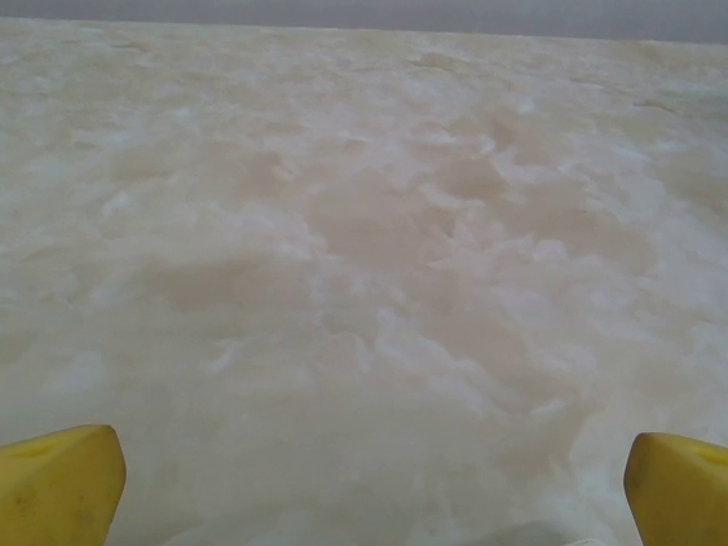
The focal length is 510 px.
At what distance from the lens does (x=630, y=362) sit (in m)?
0.20

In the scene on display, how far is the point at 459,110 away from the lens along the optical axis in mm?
326

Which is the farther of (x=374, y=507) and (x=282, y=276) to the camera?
(x=282, y=276)

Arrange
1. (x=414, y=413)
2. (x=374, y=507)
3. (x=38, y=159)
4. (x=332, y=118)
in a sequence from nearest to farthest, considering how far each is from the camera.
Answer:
(x=374, y=507) → (x=414, y=413) → (x=38, y=159) → (x=332, y=118)

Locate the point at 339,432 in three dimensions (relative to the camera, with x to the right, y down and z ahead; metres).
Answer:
(-0.008, 0.053, 0.169)

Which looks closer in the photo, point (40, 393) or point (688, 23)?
point (40, 393)

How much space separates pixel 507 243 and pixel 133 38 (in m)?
0.31

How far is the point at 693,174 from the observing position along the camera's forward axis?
29.6 cm

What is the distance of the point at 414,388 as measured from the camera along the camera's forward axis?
0.600 feet

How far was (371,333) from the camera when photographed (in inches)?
7.83

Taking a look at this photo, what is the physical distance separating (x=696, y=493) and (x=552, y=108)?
310mm

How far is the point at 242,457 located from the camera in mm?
161

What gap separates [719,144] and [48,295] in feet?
1.26

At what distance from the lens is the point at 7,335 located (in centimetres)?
18.6

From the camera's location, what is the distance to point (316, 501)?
0.15m

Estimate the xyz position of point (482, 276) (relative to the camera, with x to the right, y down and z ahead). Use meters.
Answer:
(0.053, 0.001, 0.225)

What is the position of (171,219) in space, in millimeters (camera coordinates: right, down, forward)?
(-89, -25, 235)

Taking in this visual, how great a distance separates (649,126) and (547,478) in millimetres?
268

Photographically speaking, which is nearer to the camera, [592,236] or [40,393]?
[40,393]

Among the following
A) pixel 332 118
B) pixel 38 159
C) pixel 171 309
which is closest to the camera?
pixel 171 309

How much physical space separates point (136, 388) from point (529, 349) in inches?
5.73

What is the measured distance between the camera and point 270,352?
18.9 cm

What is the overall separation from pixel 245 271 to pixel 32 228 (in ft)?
0.32
